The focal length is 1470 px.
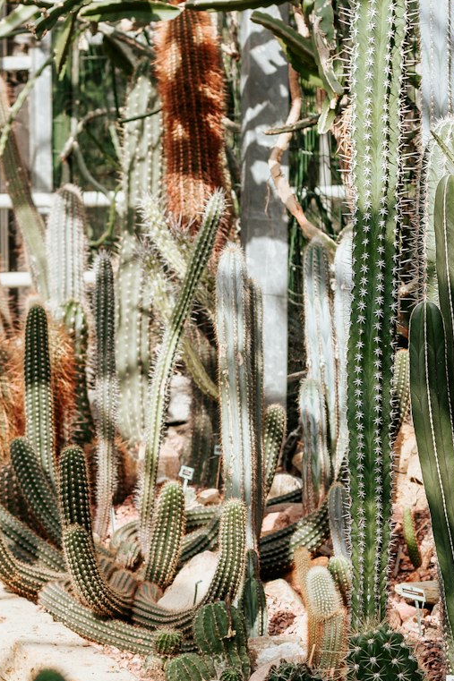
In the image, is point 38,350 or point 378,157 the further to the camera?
point 38,350

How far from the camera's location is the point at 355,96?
3.41 meters

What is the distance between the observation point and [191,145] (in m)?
5.13

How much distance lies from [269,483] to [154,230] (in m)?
0.93

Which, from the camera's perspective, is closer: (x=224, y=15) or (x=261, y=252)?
(x=261, y=252)

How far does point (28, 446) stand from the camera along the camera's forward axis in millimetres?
4662

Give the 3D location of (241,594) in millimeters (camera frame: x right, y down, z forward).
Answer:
(40, 701, 4011)

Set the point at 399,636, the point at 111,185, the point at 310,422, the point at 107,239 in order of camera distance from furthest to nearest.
the point at 111,185 → the point at 107,239 → the point at 310,422 → the point at 399,636

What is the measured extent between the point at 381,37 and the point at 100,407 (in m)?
1.94

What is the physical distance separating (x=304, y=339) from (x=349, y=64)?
2.53 m

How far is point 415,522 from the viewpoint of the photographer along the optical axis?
4.74 m

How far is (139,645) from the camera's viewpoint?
394 cm

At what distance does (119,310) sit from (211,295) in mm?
504

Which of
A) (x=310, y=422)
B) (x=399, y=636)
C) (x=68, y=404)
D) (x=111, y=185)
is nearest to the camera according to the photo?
(x=399, y=636)

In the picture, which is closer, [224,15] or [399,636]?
[399,636]

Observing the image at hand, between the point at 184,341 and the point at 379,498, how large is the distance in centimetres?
162

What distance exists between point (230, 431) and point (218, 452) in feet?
4.03

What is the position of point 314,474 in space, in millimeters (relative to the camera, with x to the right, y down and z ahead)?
(277, 424, 4616)

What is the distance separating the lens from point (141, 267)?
207 inches

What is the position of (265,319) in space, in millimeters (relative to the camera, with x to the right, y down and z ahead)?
(141, -78, 5373)

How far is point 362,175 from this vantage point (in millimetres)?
3418

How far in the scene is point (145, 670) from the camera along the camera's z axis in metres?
3.85

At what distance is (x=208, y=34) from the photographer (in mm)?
5163
